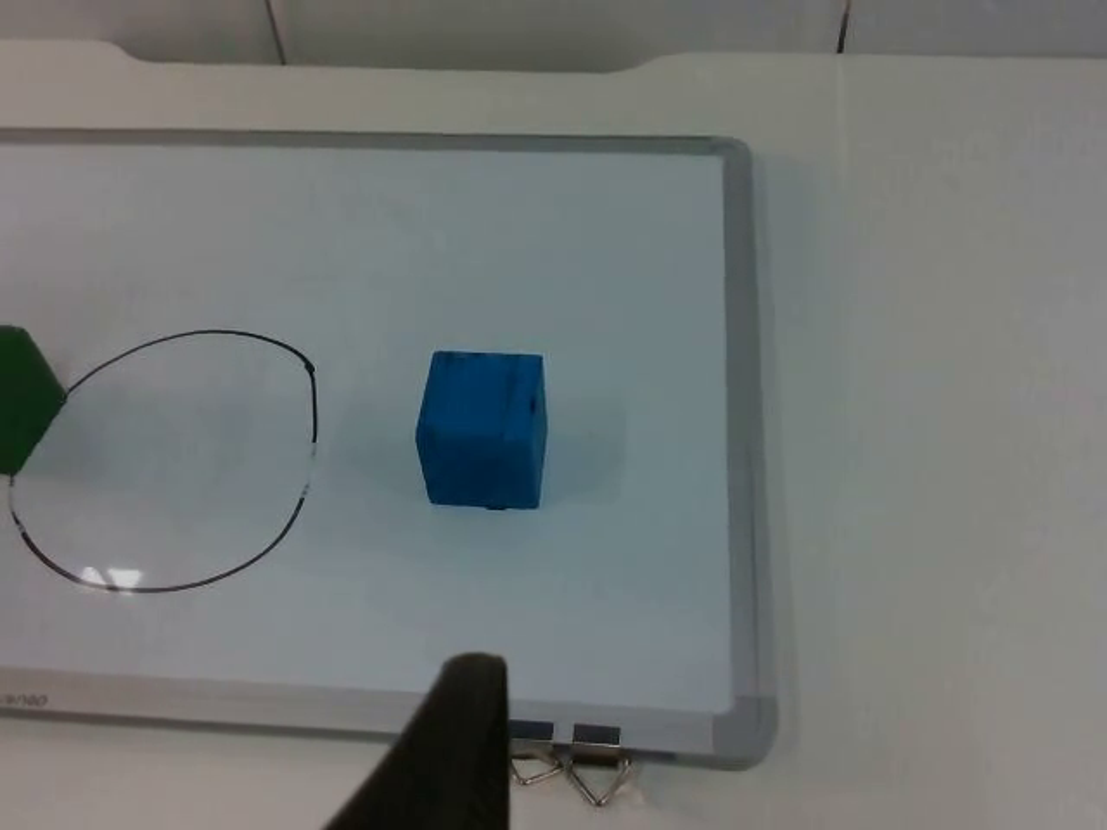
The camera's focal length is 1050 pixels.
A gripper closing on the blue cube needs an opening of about 56 mm.
